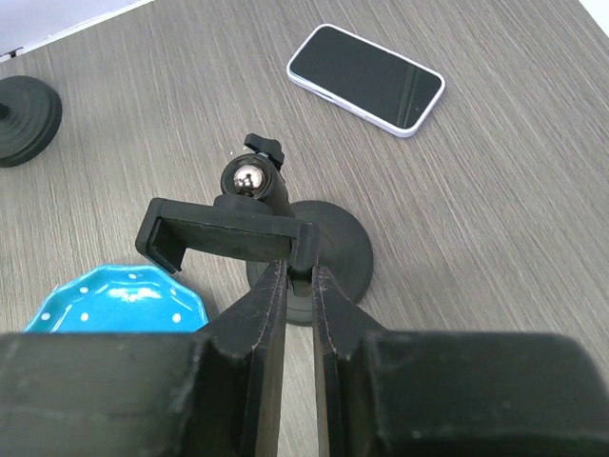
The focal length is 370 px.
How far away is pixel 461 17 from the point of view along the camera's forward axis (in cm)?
38.7

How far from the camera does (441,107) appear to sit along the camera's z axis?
14.25 inches

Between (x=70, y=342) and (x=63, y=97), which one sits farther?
(x=63, y=97)

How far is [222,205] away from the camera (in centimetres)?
16.0

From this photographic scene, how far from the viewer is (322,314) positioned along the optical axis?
9.1cm

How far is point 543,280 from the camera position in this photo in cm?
30.6

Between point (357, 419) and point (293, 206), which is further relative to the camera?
point (293, 206)

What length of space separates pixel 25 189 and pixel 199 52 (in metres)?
0.244

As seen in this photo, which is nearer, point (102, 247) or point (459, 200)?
point (459, 200)

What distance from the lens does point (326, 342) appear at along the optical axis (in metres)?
0.072

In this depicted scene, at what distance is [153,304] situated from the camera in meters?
0.336

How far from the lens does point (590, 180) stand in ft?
1.059

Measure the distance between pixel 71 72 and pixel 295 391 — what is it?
442mm

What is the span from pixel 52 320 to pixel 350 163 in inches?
12.29

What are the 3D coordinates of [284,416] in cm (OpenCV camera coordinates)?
(-1.7, 15.4, 30.4)

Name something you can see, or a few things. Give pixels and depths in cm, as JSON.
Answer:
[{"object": "shiny ball joint", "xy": [245, 177], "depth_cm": 17.2}, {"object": "wood-grain table", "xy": [495, 210], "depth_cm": 32.7}, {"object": "phone", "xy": [366, 77], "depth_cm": 36.9}]

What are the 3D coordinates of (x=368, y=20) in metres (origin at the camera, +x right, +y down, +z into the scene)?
(0.068, -0.226, 0.402)

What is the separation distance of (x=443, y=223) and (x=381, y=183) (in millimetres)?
67
